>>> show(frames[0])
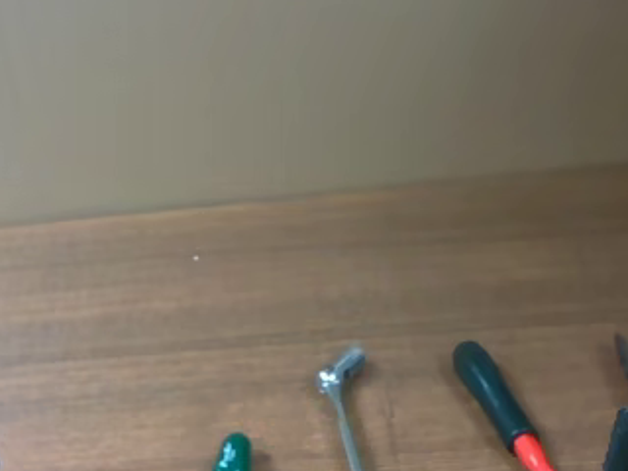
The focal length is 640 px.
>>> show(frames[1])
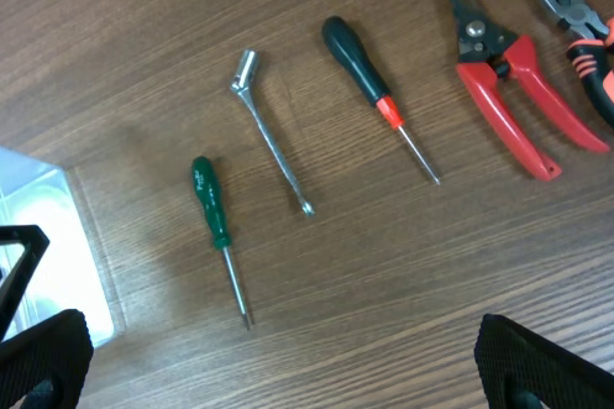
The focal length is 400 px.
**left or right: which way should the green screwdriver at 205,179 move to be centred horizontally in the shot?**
right

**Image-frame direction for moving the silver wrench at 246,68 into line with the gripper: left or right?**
right

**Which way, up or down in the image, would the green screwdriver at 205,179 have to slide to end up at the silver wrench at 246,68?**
up

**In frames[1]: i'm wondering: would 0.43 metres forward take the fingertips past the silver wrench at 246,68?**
Yes.

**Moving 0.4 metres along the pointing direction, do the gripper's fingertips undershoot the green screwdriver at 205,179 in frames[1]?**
No.

